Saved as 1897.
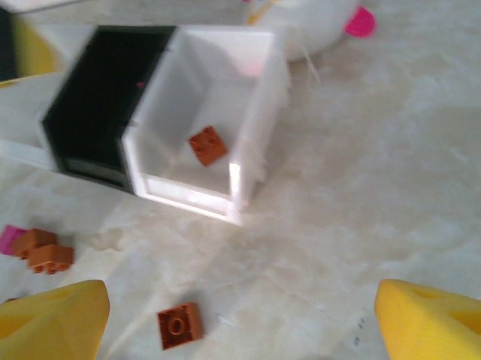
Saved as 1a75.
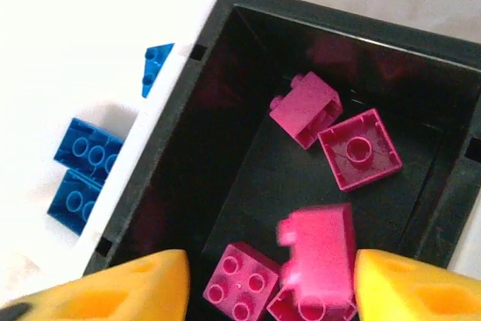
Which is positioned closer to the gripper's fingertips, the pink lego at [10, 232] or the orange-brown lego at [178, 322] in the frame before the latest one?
orange-brown lego
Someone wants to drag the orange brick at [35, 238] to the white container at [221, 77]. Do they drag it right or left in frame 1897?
right
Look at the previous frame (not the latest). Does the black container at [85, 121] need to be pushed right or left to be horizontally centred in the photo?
right
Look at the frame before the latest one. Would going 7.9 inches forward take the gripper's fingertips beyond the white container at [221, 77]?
No.
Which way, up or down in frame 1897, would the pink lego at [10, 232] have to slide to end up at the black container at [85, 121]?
up
